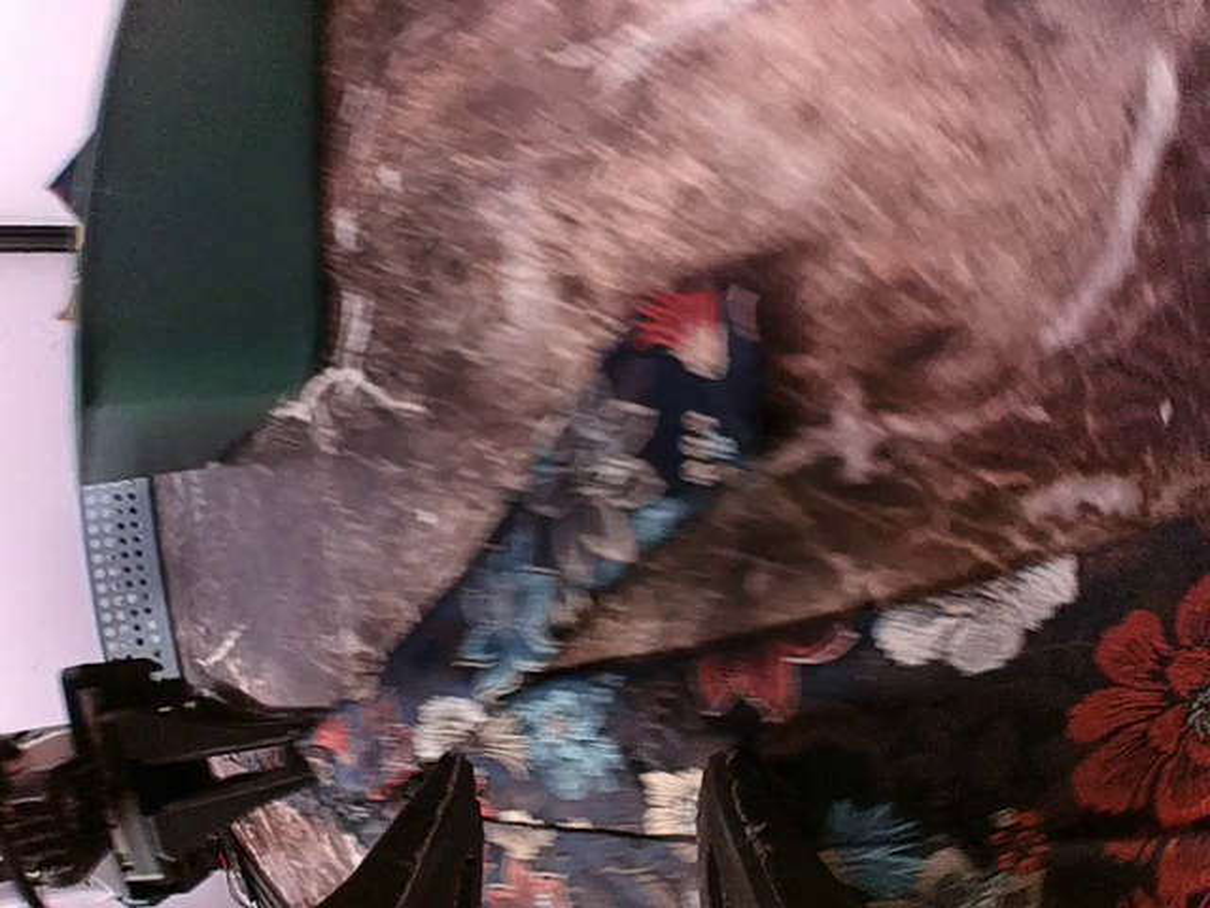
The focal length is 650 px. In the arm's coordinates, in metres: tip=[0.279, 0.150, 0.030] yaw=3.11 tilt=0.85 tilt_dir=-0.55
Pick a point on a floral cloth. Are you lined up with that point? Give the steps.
Floral cloth: pixel (570, 740)
Where the gripper would land, going straight down: (668, 740)
Error right in the image ≈ -0.024 m
Error up in the image ≈ -0.009 m
Image right, in the arm's axes = (cos(yaw), sin(yaw)) = (cos(3.11), sin(3.11)) = (-1.000, 0.032)
Image up, in the arm's axes = (-sin(yaw), cos(yaw)) = (-0.032, -1.000)
Move = error right · image right + error up · image up = -0.024 · (-1.000, 0.032) + (-0.009) · (-0.032, -1.000) = (0.024, 0.008) m
Goal = tip + move = (0.279, 0.150) + (0.024, 0.008) = (0.303, 0.158) m
Distance to move = √(0.024² + 0.008²) = 0.025 m
Lined up (within 0.02 m)? 0.025 ≥ 0.02, so no
